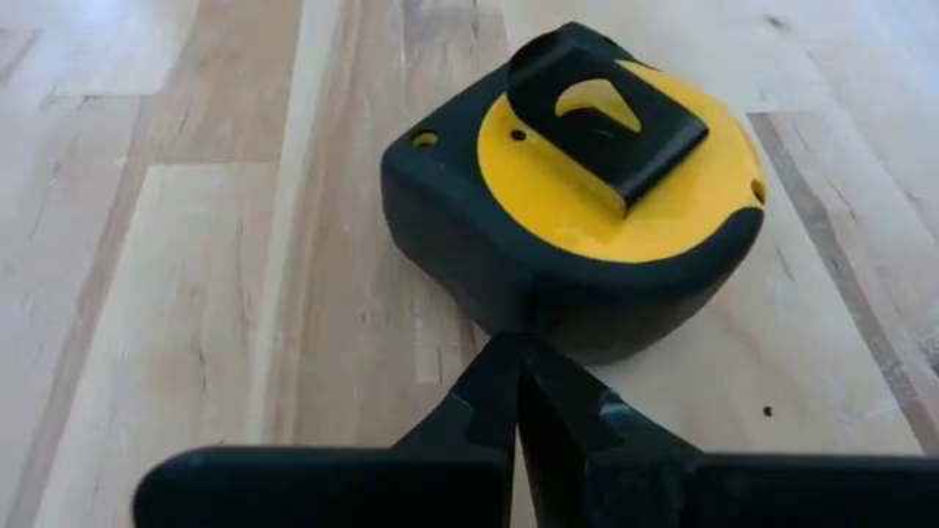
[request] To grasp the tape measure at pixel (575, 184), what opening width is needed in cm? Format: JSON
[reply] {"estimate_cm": 7}
